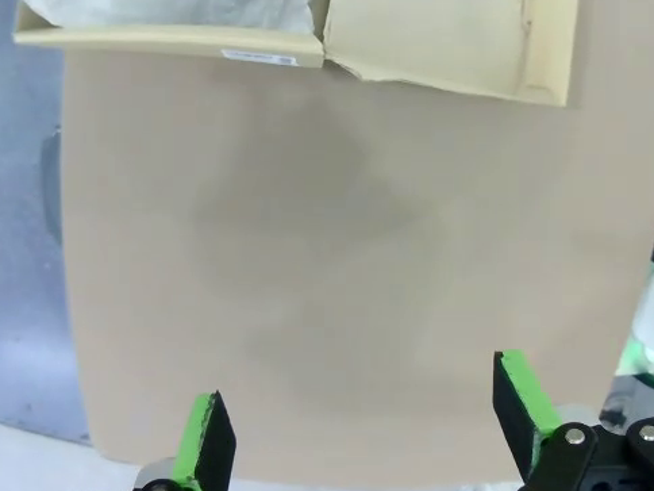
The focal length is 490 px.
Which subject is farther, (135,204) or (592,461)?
(135,204)

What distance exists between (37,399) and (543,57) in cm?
189.8

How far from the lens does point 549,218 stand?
435mm

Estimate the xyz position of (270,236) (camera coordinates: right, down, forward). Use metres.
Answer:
(-0.049, -0.008, 0.431)

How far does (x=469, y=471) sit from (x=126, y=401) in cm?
39.9

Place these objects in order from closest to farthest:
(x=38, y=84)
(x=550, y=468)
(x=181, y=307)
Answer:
(x=550, y=468) → (x=181, y=307) → (x=38, y=84)

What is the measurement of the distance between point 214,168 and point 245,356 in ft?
0.60

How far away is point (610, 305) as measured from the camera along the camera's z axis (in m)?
0.47

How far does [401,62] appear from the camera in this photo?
11.61 inches

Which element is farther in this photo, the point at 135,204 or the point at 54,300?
the point at 54,300

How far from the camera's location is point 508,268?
0.45 meters

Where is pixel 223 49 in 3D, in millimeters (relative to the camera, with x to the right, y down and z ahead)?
(-64, -121, 283)

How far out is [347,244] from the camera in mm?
435

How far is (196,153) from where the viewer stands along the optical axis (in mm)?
407

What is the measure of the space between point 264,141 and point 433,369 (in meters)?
0.28

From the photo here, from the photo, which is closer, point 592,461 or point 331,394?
point 592,461

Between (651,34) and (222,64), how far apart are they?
16.38 inches

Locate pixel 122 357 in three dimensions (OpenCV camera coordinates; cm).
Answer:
(-20.9, 11.6, 46.5)

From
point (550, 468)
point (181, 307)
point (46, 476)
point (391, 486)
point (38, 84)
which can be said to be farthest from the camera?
point (46, 476)

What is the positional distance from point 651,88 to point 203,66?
430 millimetres

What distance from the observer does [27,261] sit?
1385 millimetres

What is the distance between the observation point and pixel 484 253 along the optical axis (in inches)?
17.43

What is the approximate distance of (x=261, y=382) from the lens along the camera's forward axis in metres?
0.48
